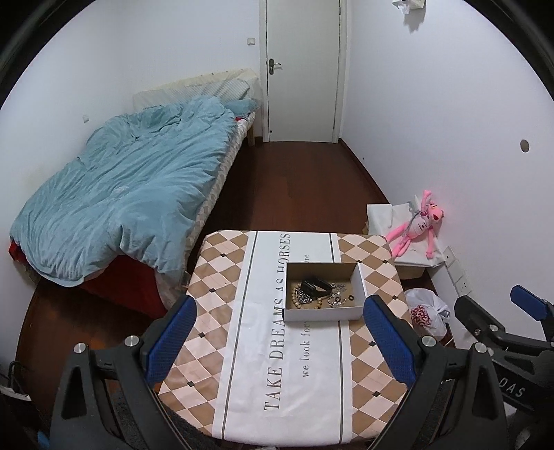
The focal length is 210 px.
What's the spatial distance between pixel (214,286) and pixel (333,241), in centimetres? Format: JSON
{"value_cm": 36.9}
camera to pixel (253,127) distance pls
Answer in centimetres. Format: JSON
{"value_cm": 229.3}
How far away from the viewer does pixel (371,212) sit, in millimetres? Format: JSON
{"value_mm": 1128}
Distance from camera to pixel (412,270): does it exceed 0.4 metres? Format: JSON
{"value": true}
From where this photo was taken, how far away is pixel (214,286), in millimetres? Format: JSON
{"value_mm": 517}
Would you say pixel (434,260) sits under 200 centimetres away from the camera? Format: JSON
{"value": true}
